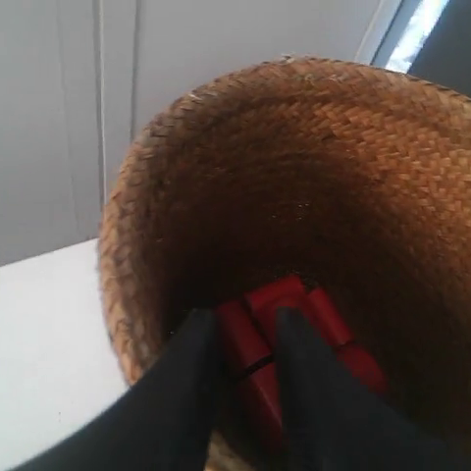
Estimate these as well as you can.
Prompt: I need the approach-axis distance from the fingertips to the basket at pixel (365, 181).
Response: 239 mm.

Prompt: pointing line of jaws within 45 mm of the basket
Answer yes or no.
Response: No.

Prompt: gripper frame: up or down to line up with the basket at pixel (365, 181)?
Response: Down.

